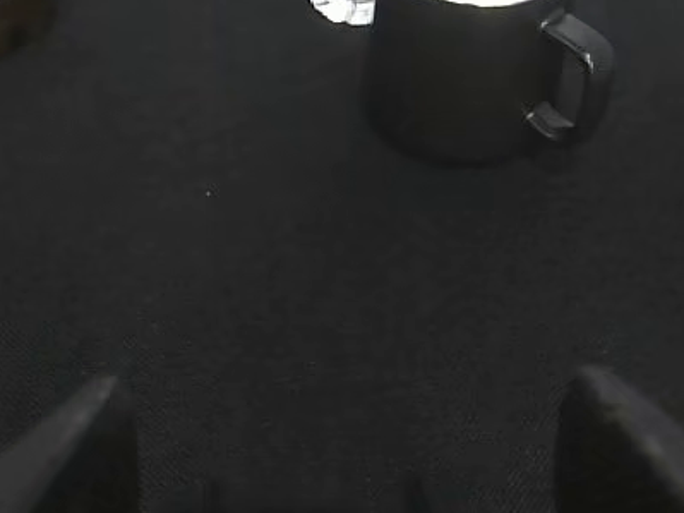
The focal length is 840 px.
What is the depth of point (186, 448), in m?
0.28
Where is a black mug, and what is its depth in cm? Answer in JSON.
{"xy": [480, 26], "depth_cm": 30.4}
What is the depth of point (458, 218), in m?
0.34
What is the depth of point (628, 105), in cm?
37.2
